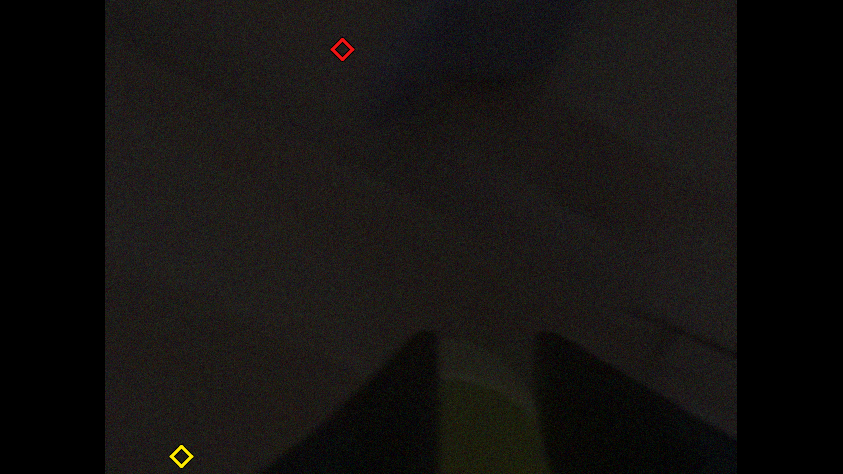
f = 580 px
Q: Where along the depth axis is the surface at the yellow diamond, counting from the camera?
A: Estimated at 29.2 cm.
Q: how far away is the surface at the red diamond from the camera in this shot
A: The depth is 31.4 cm.
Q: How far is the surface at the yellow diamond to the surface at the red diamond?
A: That's roughly 22.6 cm.
